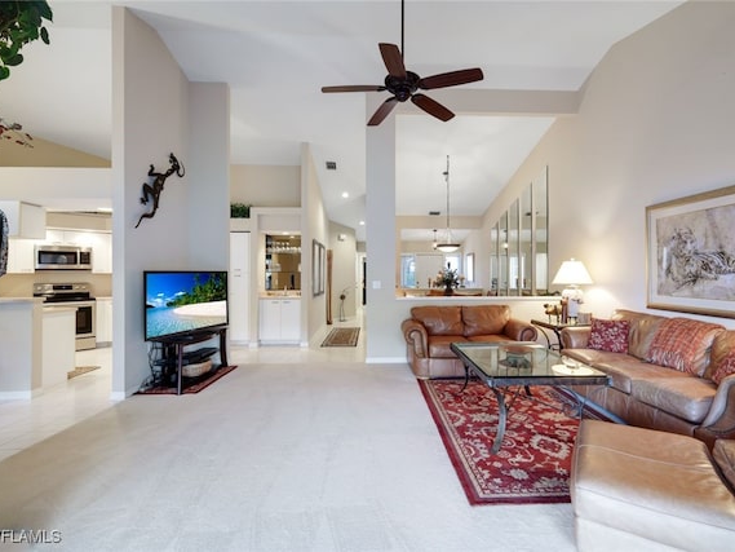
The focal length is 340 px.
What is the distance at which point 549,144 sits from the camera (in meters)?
5.63

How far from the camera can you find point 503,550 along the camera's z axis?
1.48 metres

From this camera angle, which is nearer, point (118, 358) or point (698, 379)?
point (698, 379)

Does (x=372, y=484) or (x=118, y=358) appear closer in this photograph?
(x=372, y=484)

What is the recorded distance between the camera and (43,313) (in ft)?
12.2

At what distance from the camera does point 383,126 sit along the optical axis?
4694 mm

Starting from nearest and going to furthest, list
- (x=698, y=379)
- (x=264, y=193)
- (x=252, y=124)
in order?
(x=698, y=379)
(x=252, y=124)
(x=264, y=193)

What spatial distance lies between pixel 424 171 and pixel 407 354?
4.42 metres

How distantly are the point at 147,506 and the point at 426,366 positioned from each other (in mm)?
2791

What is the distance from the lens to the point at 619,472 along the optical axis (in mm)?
1381

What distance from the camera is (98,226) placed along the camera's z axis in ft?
19.7

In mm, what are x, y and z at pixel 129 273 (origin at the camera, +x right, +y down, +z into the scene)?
(-2397, -26, 3538)

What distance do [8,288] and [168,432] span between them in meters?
5.07

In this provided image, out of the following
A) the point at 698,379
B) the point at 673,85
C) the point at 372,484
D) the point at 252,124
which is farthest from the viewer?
the point at 252,124

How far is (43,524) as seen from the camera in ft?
5.76

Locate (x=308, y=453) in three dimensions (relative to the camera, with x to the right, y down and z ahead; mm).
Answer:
(-402, 1221, 2338)

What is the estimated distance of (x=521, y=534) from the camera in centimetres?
156

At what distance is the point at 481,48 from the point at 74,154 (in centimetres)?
653

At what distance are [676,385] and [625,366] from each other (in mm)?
520

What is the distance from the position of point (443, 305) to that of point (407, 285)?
8.26m

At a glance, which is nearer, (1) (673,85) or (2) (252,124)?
(1) (673,85)

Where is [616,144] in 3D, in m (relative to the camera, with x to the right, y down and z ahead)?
(3.05, -1.61, 3.92)

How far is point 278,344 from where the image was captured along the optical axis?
6.27 metres
